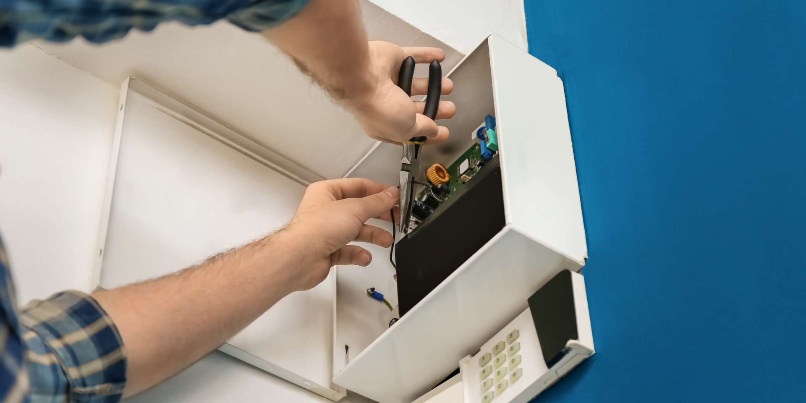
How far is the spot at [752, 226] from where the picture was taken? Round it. approximately 0.54 metres
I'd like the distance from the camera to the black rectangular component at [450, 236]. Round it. approximately 0.63 metres
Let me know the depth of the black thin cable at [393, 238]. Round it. approximately 0.74 metres
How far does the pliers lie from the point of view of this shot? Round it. approximately 0.66 metres
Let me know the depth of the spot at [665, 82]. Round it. approximately 0.63 metres
